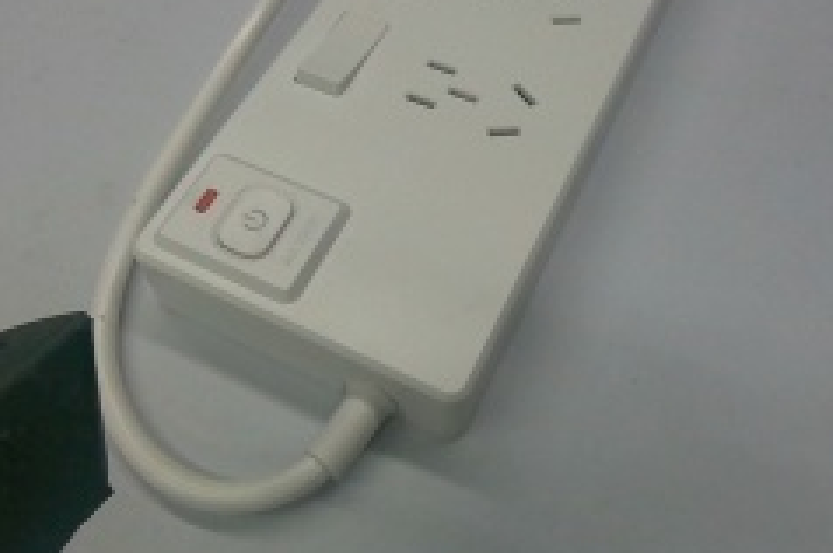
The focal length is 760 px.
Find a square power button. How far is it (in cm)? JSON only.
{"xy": [246, 225], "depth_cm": 17.6}
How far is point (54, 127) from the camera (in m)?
0.226
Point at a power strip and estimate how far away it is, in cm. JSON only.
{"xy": [351, 236], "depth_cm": 17.7}
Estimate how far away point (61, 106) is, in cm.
23.0
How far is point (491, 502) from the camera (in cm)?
17.2
